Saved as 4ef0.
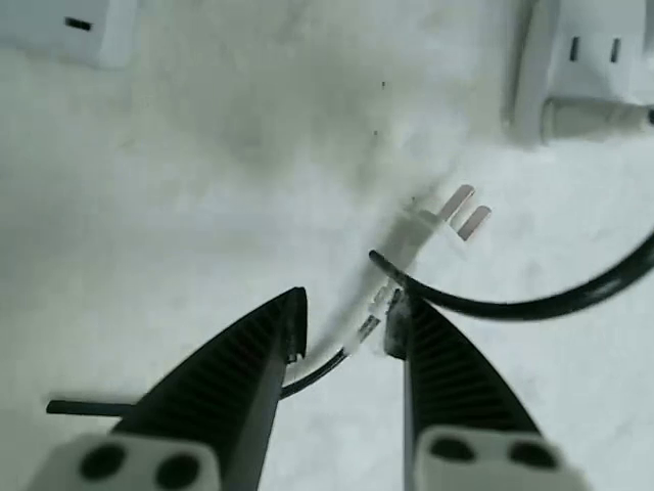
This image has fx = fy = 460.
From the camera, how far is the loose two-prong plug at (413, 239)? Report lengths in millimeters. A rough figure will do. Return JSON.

{"estimate_mm": 163}

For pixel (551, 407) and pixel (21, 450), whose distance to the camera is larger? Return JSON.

{"estimate": "pixel (551, 407)"}

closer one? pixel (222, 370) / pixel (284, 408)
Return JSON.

{"estimate": "pixel (222, 370)"}

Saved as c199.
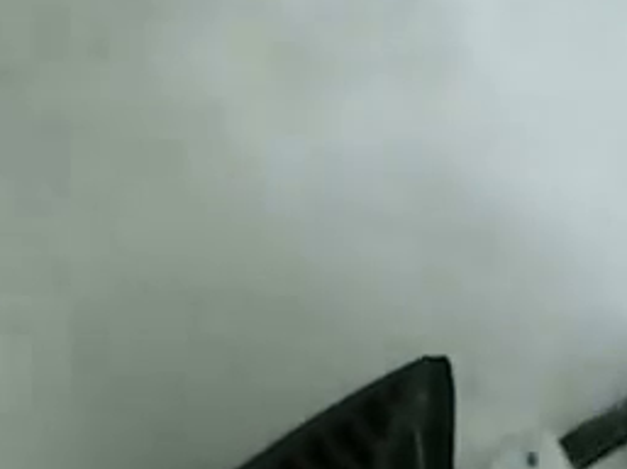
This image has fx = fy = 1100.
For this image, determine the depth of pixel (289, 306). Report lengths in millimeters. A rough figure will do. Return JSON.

{"estimate_mm": 119}

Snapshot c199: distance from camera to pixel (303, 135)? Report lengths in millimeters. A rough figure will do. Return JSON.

{"estimate_mm": 112}

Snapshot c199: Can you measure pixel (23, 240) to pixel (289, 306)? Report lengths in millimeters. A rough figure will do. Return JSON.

{"estimate_mm": 29}

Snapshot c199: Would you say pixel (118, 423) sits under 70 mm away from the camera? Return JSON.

{"estimate": false}

